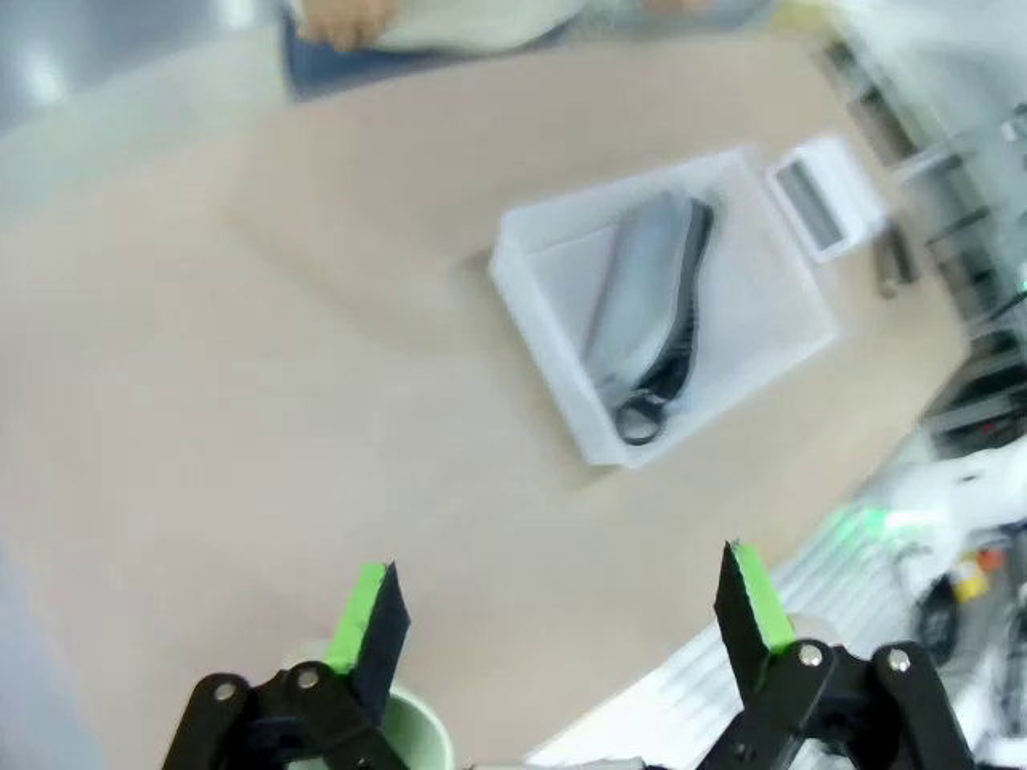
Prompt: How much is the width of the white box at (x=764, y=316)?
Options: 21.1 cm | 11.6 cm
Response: 21.1 cm

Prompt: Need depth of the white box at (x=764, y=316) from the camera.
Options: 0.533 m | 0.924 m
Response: 0.533 m

